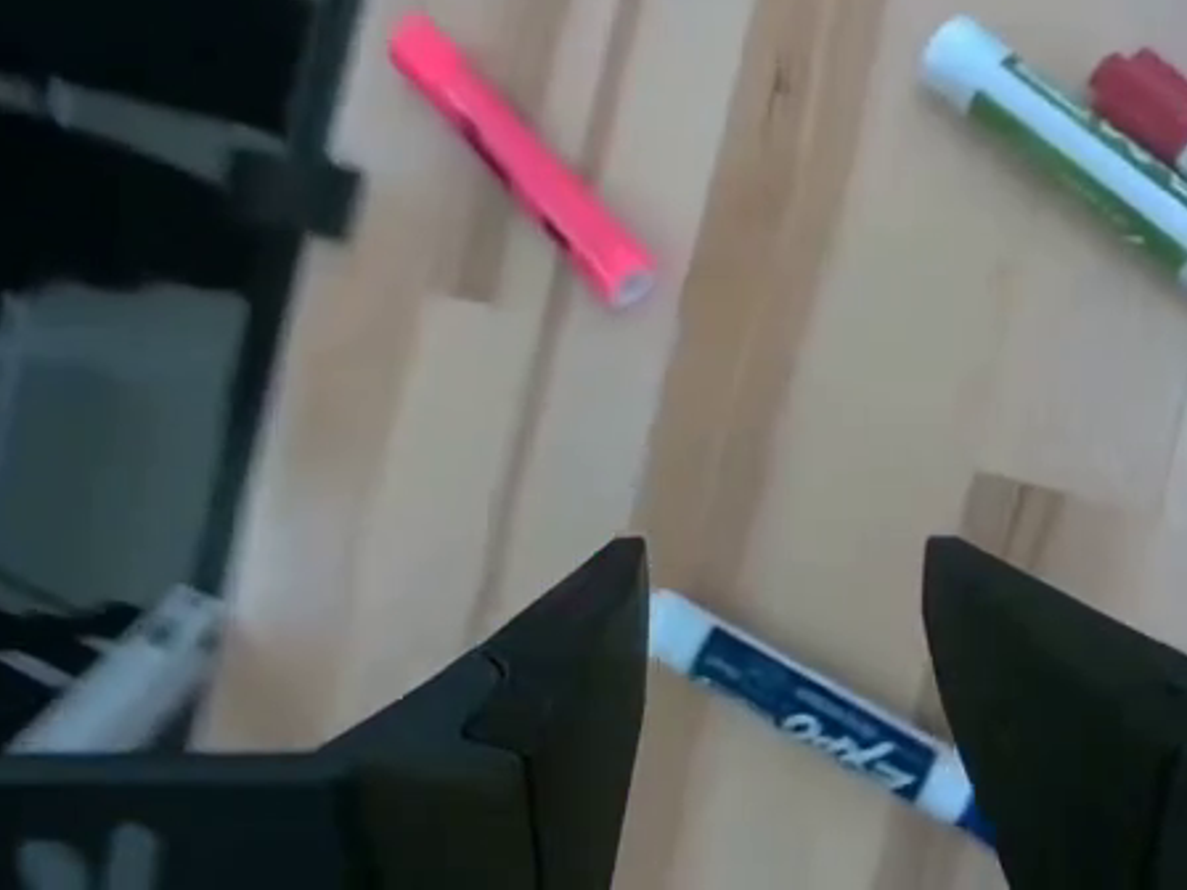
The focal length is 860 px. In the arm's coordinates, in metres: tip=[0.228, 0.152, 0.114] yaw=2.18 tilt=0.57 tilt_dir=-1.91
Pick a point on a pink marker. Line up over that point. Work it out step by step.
Pink marker: at (597, 242)
Spot straight below the gripper: (910, 530)
Error right in the image ≈ -0.083 m
Error up in the image ≈ 0.080 m
Image right, in the arm's axes = (cos(yaw), sin(yaw)) = (cos(2.18), sin(2.18)) = (-0.572, 0.820)
Image up, in the arm's axes = (-sin(yaw), cos(yaw)) = (-0.820, -0.572)
Move = error right * image right + error up * image up = -0.083 * (-0.572, 0.820) + 0.080 * (-0.820, -0.572) = (-0.018, -0.114) m
New position = tip + move = (0.228, 0.152) + (-0.018, -0.114) = (0.210, 0.038) m
Length of the move = sqrt((-0.018)^2 + (-0.114)^2) = 0.115 m
Lined up before moving (within 0.02 m)? 0.115 >= 0.02, so no
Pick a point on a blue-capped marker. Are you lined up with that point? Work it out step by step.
Blue-capped marker: at (703, 647)
Spot straight below the gripper: (910, 530)
Error right in the image ≈ -0.051 m
Error up in the image ≈ -0.031 m
Image right, in the arm's axes = (cos(yaw), sin(yaw)) = (cos(2.18), sin(2.18)) = (-0.572, 0.820)
Image up, in the arm's axes = (-sin(yaw), cos(yaw)) = (-0.820, -0.572)
Move = error right * image right + error up * image up = -0.051 * (-0.572, 0.820) + (-0.031) * (-0.820, -0.572) = (0.055, -0.024) m
New position = tip + move = (0.228, 0.152) + (0.055, -0.024) = (0.283, 0.128) m
Length of the move = sqrt(0.055^2 + (-0.024)^2) = 0.060 m
Lined up (within 0.02 m)? 0.060 >= 0.02, so no
